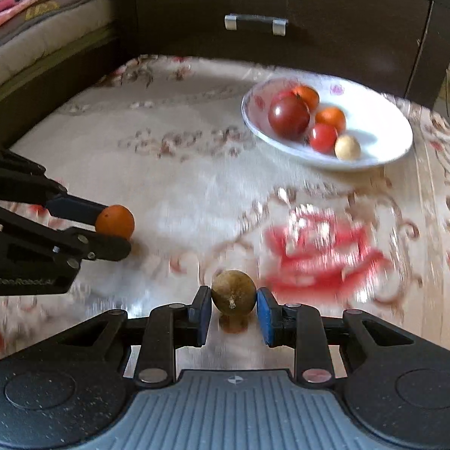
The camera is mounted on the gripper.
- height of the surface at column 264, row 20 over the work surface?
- 95 mm.
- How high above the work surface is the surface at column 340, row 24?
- 102 mm.
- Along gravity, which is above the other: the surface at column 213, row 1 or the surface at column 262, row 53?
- The surface at column 213, row 1.
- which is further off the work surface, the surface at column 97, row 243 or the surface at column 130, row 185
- The surface at column 97, row 243.
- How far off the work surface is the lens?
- 174 mm.
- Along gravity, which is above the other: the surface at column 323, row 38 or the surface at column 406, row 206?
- The surface at column 323, row 38.
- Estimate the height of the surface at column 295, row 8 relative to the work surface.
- 116 mm.
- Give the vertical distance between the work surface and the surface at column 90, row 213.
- 32 mm.
